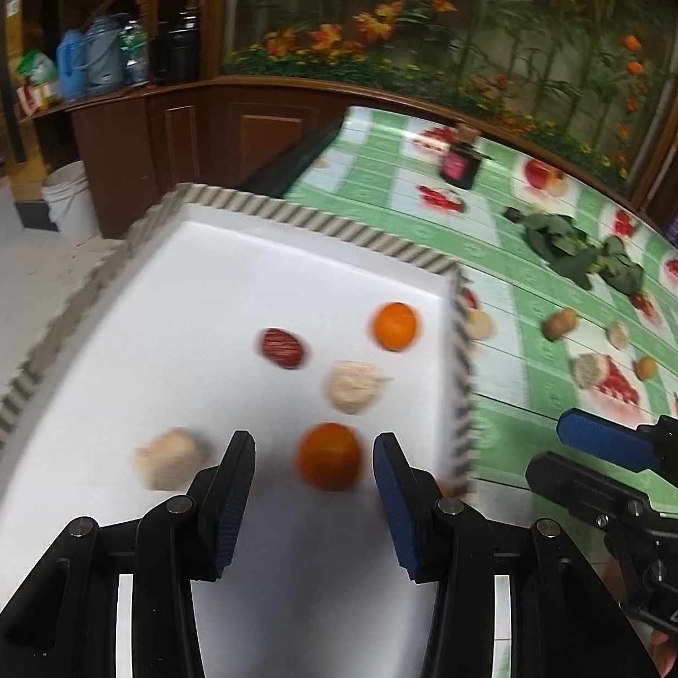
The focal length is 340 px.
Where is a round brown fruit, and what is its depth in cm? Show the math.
Pixel: (330, 457)
Endpoints: (328, 422), (328, 490)
Apparent span = 490 - 422 = 68 px
Real span ~ 3.1 cm
Depth = focal length * real span / apparent span = 340 * 3.1 / 68 = 15.5 cm
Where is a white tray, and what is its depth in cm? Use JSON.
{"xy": [315, 622], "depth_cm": 12.0}
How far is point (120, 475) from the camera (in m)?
0.142
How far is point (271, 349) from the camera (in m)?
0.184
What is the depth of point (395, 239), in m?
0.230
